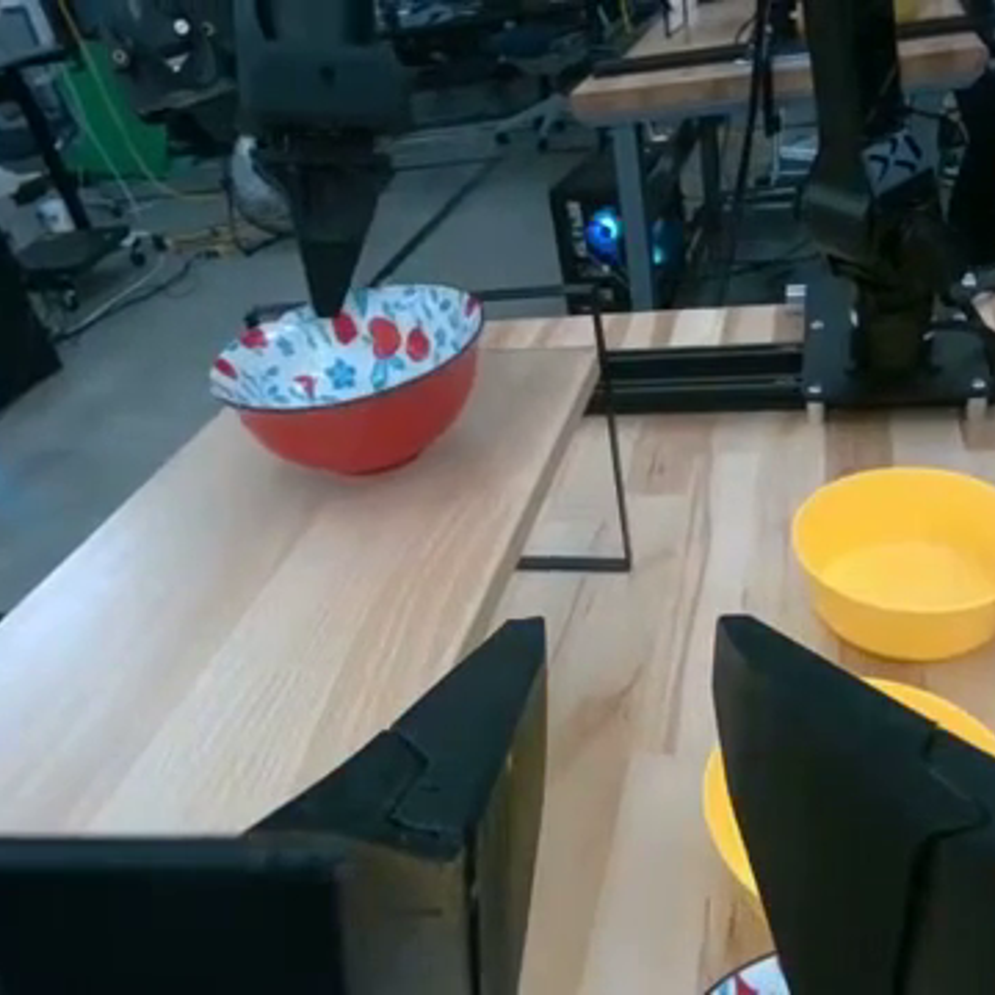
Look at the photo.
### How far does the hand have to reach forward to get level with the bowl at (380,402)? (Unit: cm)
23.8

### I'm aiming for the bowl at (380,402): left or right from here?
left

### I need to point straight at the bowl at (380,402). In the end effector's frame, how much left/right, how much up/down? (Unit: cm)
left 7.8 / down 2.4

